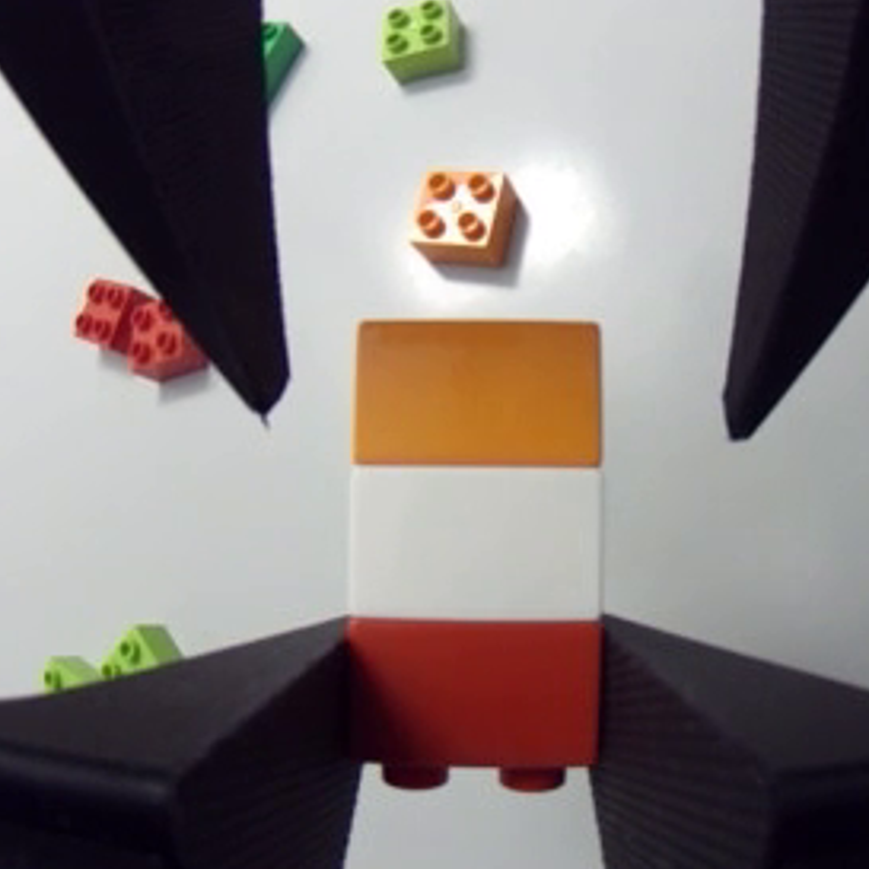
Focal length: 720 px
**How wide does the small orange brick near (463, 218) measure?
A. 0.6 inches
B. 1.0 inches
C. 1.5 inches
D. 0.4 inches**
C. 1.5 inches

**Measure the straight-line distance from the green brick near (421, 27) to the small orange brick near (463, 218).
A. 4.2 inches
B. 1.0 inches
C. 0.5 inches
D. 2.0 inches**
A. 4.2 inches

